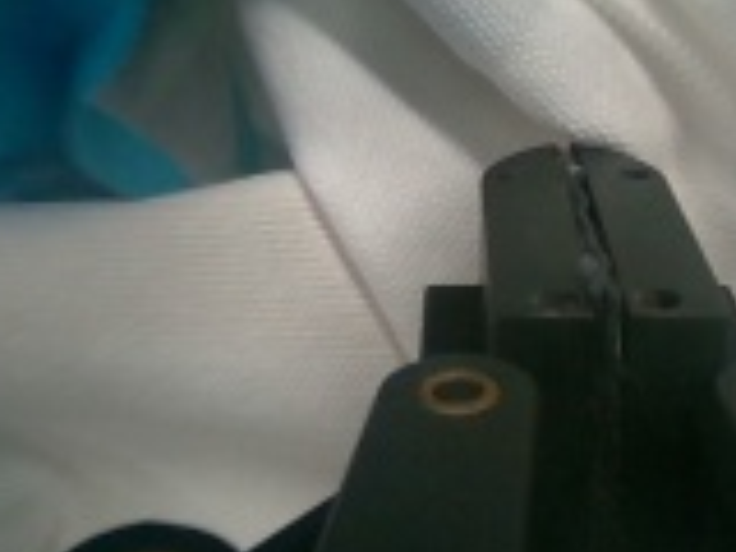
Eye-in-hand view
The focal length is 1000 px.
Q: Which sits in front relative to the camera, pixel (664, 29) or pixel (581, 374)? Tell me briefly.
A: Pixel (664, 29) and pixel (581, 374) differ in depth, and the closer of them is pixel (581, 374).
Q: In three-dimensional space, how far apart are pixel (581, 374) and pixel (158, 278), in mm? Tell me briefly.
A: Measured point to point, pixel (581, 374) and pixel (158, 278) are 82 millimeters apart.
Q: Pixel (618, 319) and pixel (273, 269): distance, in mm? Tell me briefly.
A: The estimated distance from pixel (273, 269) to pixel (618, 319) is 74 millimeters.
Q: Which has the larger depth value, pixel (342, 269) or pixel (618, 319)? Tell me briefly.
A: Ranking pixel (342, 269) and pixel (618, 319) by depth, the farther comes out as pixel (342, 269).
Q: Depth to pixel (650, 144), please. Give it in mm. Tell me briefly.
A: Pixel (650, 144) sits 141 millimeters from the camera.
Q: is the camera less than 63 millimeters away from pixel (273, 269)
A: No
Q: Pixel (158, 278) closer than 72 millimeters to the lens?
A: No
